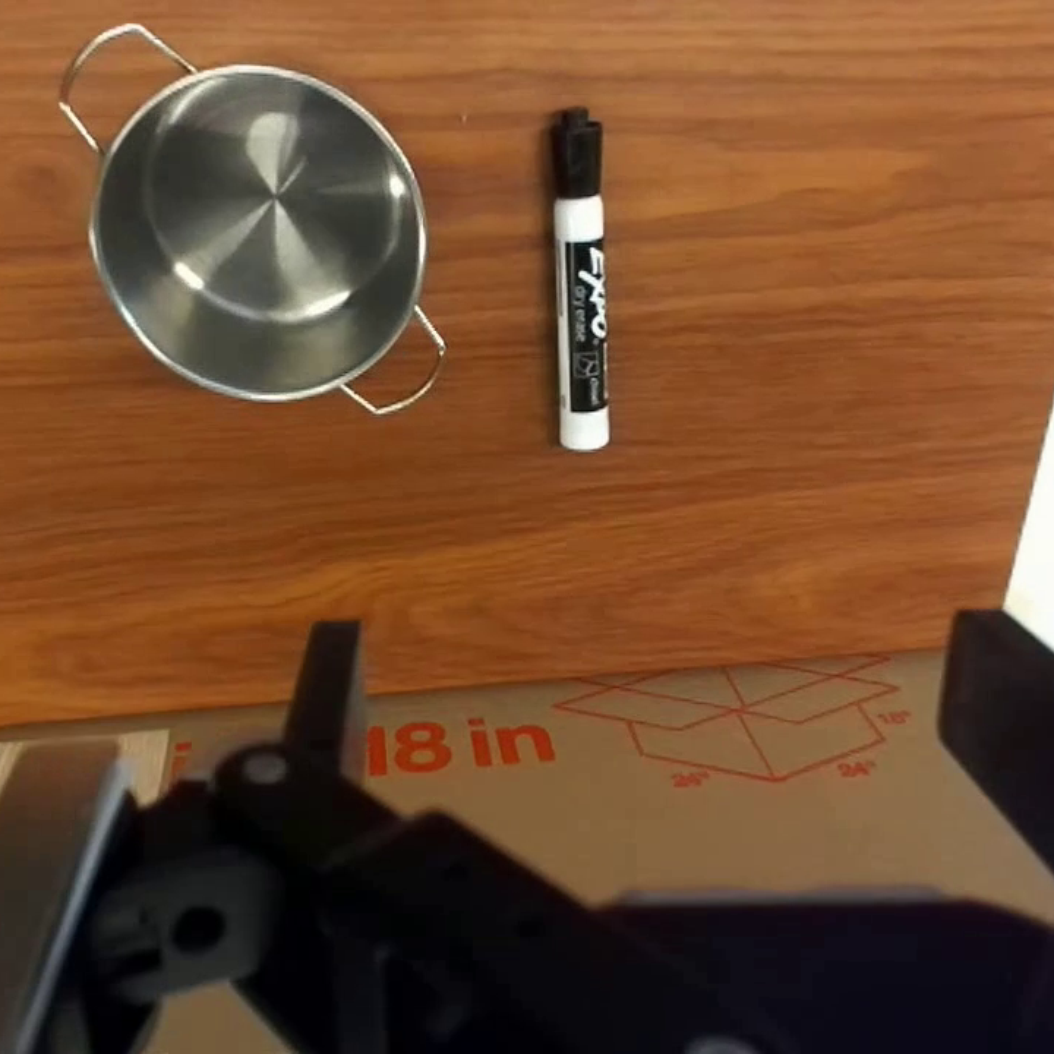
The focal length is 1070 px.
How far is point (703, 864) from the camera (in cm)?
38.6
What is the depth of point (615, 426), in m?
0.426
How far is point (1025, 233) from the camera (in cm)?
40.8
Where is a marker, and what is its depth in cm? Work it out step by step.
Location: (573, 133)
Edge pixels: (574, 108), (584, 449)
Size in the image = √((584 − 574)² + (449 − 108)²) = 341 px
Real size ≈ 12.3 cm
Depth = focal length × real size / size in the image = 1070 × 12.3 / 341 = 38.6 cm
